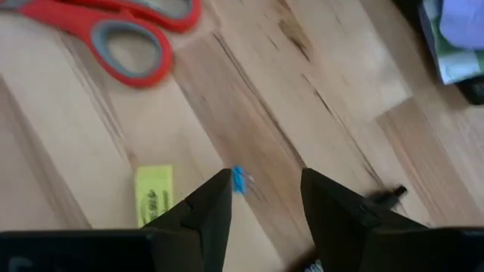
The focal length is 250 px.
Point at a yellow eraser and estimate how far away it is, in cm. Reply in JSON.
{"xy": [153, 186], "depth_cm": 14.5}
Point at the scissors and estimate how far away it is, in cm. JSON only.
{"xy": [88, 18], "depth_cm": 14.2}
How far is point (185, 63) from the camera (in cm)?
15.2
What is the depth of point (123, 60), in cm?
15.0
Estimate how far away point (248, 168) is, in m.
0.152
